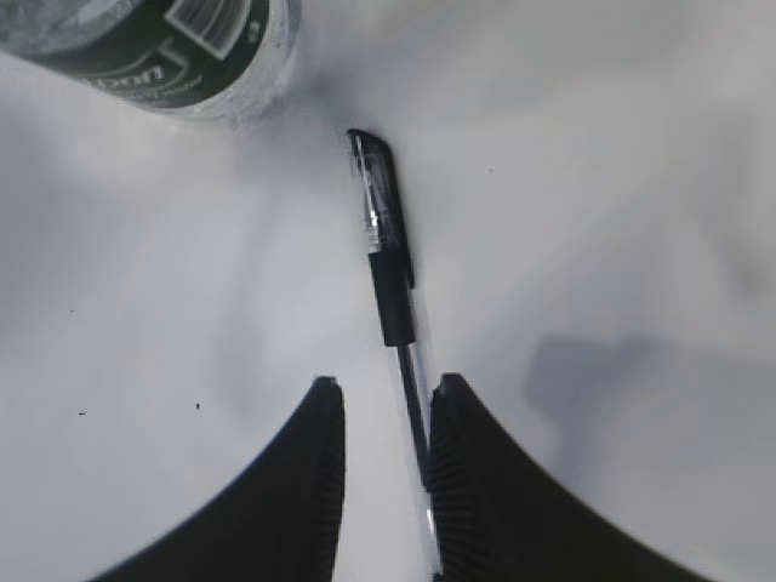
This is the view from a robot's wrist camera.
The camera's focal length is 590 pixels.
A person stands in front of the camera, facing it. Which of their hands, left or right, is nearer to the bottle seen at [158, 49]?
right
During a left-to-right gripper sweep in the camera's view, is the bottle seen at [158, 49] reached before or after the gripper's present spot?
before
